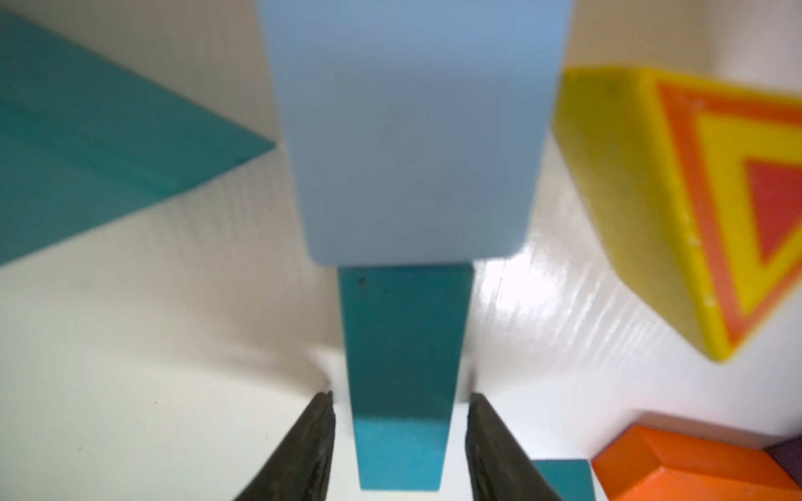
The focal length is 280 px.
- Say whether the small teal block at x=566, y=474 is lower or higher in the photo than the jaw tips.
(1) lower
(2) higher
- (1) lower
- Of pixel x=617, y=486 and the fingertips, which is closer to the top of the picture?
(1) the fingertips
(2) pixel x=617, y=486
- (1) the fingertips
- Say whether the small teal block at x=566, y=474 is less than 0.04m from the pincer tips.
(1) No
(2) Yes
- (1) No
